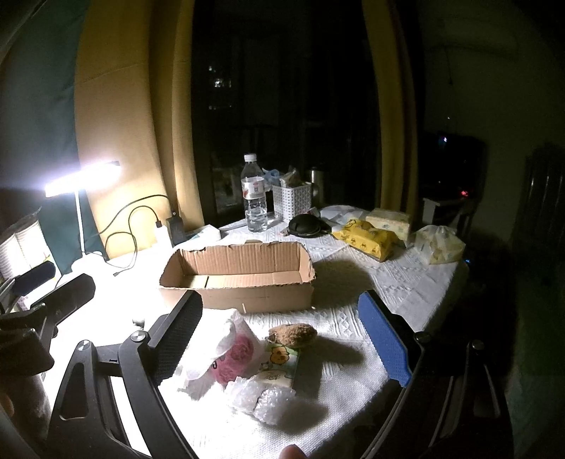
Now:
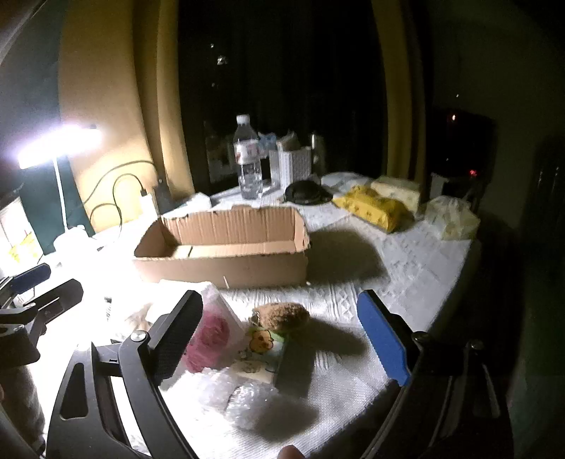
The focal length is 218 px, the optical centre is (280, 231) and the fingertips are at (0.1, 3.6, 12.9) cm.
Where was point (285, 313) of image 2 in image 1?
[299, 331]
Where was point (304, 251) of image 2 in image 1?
[311, 282]
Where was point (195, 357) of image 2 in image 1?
[225, 370]
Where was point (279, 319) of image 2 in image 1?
[295, 336]
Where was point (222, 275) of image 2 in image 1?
[241, 302]
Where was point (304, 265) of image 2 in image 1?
[310, 293]
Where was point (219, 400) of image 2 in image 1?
[250, 402]
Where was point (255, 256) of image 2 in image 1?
[270, 286]
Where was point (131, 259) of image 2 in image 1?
[157, 287]
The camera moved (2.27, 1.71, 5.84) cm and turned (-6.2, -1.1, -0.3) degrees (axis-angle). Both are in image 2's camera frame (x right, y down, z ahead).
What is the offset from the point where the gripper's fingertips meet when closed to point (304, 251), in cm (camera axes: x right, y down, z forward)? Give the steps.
Same point in image 1: (311, 282)
Lens distortion: too large to triangulate
Estimated depth ≈ 26.9 cm
Right of the camera ≈ 3.1 cm
Down from the camera ≈ 2.6 cm
From the fingertips = (right, down, depth) - fingertips = (3.1, 2.6, 26.9) - (0.1, 3.6, 12.9) = (3.0, -1.0, 14.0) cm
Would closing now pinch that exact spot? no
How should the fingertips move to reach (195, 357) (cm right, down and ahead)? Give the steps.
Same point in image 1: (225, 370)
Lens distortion: too large to triangulate
Estimated depth ≈ 18.2 cm
Right of the camera ≈ -8.6 cm
Down from the camera ≈ 12.8 cm
From the fingertips = (right, down, depth) - fingertips = (-8.6, 12.8, 18.2) - (0.1, 3.6, 12.9) = (-8.7, 9.2, 5.3) cm
Would closing now pinch that exact spot? no
